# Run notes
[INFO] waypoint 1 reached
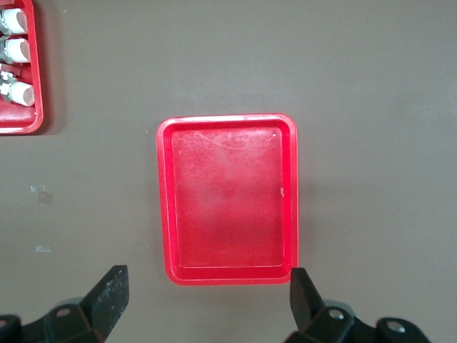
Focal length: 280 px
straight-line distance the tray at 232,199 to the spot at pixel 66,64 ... 42.7 cm
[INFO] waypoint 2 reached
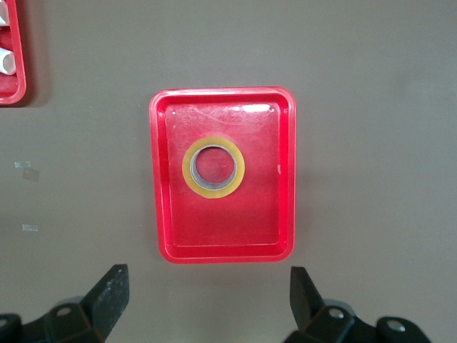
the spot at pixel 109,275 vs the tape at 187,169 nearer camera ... the spot at pixel 109,275
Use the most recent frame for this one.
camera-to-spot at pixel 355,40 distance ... 50.5 cm
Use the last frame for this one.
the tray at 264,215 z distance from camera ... 55.7 cm
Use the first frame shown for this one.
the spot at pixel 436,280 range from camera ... 56.1 cm
